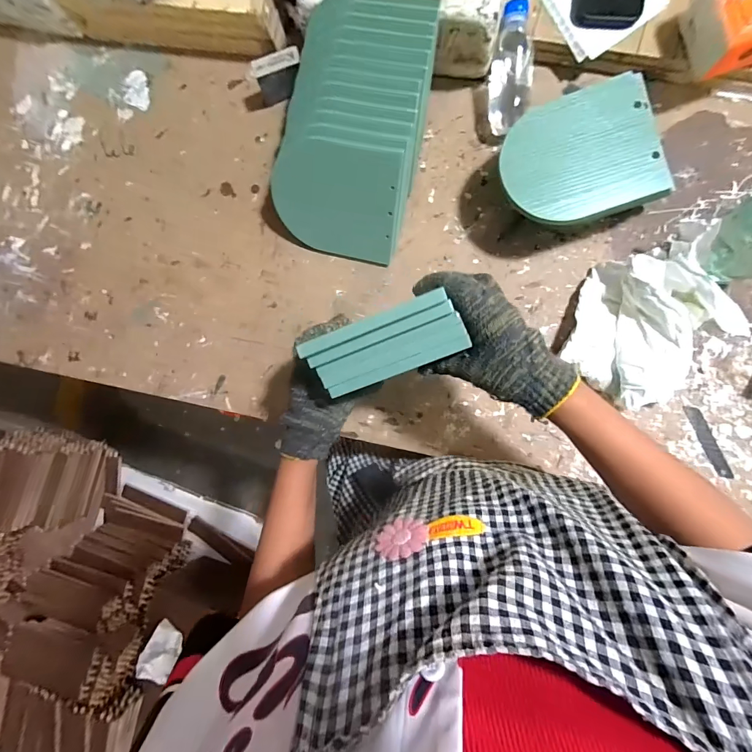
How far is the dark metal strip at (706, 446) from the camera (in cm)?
50.2
